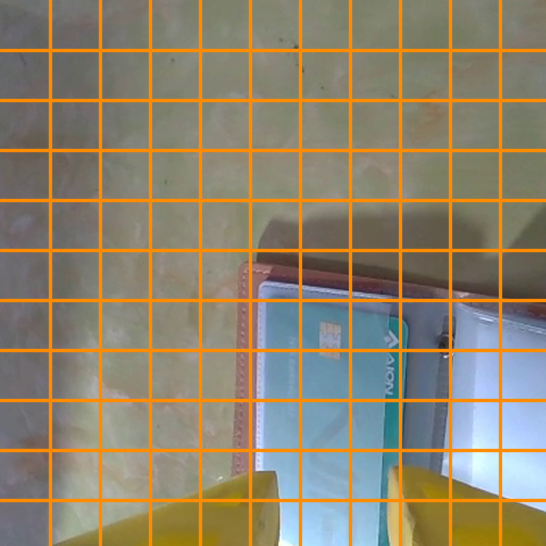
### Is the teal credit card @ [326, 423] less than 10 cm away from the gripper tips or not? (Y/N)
Y

